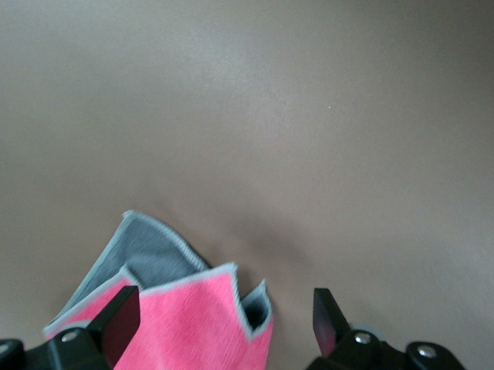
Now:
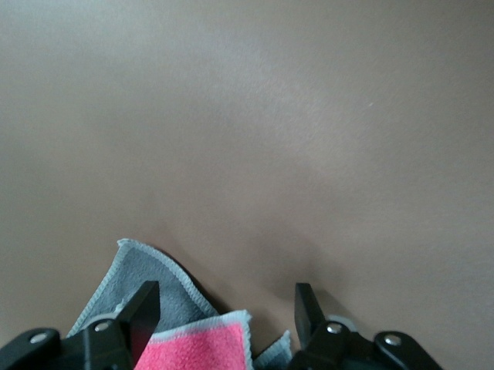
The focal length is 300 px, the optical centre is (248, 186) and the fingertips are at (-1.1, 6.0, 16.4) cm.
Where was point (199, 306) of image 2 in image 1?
[193, 264]
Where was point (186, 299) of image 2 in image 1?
[182, 259]
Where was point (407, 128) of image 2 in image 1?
[355, 127]
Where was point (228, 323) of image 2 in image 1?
[219, 273]
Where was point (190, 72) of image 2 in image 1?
[184, 71]
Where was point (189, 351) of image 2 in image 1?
[187, 297]
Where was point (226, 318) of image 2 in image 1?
[216, 271]
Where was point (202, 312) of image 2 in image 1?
[196, 269]
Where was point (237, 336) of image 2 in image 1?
[226, 284]
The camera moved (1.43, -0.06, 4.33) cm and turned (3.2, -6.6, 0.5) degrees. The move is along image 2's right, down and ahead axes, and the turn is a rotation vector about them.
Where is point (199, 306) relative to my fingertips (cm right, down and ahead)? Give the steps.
In image 1: (193, 264)
Lens distortion: small
Corrected for the turn = (193, 264) rotated by (-3.2, 6.6, -0.5) degrees = (228, 281)
Disparity in x = 228 − 199 = 29 px
Pixels from centre = 228 − 248 = -20 px
Depth = (focal length × move right − pixels from centre × move ahead) ÷ disparity = (300 × 1.43 − (-20) × 4.33) ÷ 29 = (429 − (-86.6)) ÷ 29 = 515.6 ÷ 29 = 17.8 cm
Right of the camera = (x − centre x) × depth ÷ focal length = (199 − 248) × 17.8 ÷ 300 = -2.9 cm
Down from the camera = (y − centre y) × depth ÷ focal length = (306 − 186) × 17.8 ÷ 300 = 7.1 cm
From the fingertips = (right, down, depth) − fingertips = (-2.9, 7.1, 17.8) − (-1.1, 6.0, 16.4) = (-1.8, 1.1, 1.4) cm
Between the fingers? maybe
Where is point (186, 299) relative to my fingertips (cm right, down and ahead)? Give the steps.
In image 1: (182, 259)
Lens distortion: small
Corrected for the turn = (182, 259) rotated by (-3.2, 6.6, -0.5) degrees = (217, 276)
Disparity in x = 217 − 186 = 31 px
Pixels from centre = 217 − 248 = -31 px
Depth = (focal length × move right − pixels from centre × move ahead) ÷ disparity = (300 × 1.43 − (-31) × 4.33) ÷ 31 = (429 − (-134.23)) ÷ 31 = 563.23 ÷ 31 = 18.2 cm
Right of the camera = (x − centre x) × depth ÷ focal length = (186 − 248) × 18.2 ÷ 300 = -3.8 cm
Down from the camera = (y − centre y) × depth ÷ focal length = (299 − 186) × 18.2 ÷ 300 = 6.9 cm
From the fingertips = (right, down, depth) − fingertips = (-3.8, 6.9, 18.2) − (-1.1, 6.0, 16.4) = (-2.7, 0.9, 1.8) cm
Between the fingers? no
